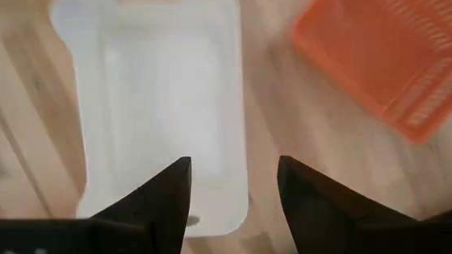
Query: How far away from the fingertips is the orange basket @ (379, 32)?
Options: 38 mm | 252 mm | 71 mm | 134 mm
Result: 252 mm
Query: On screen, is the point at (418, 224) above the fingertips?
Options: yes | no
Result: no
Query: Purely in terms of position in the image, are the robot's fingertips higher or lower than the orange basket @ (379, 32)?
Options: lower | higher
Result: lower
